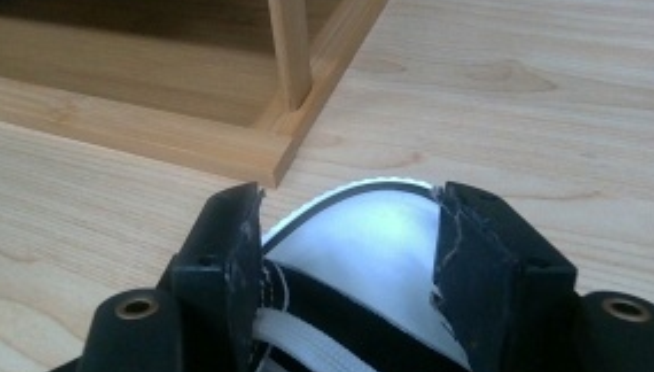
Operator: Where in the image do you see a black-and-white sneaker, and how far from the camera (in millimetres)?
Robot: [375, 262], 101 millimeters
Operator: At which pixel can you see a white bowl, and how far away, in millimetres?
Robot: No white bowl visible
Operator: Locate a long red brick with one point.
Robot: No long red brick in this image
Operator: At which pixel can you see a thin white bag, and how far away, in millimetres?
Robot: No thin white bag in view
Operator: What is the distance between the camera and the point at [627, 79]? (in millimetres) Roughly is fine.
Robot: About 230 millimeters
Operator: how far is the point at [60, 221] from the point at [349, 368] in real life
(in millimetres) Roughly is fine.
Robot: About 152 millimeters
